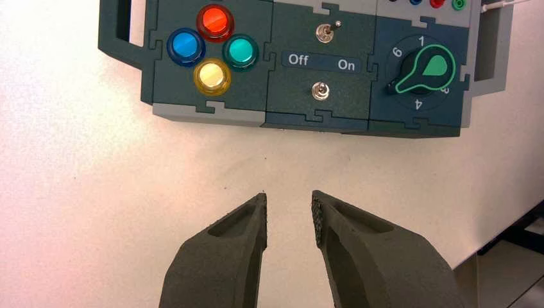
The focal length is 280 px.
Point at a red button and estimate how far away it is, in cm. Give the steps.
Pixel: (214, 19)
Endpoints: (197, 23), (233, 23)
Span in pixels = 233 - 197 = 36 px
Physical span ≈ 3.1 cm
Distance from the camera = focal length × physical span / span in pixels = 280 × 3.1 / 36 = 24.1 cm
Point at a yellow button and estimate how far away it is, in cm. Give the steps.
Pixel: (212, 73)
Endpoints: (212, 58), (212, 95)
Span in pixels = 95 - 58 = 37 px
Physical span ≈ 3.2 cm
Distance from the camera = focal length × physical span / span in pixels = 280 × 3.2 / 37 = 24.2 cm
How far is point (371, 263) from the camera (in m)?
0.07
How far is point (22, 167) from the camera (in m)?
0.31
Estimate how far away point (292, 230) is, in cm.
35.2
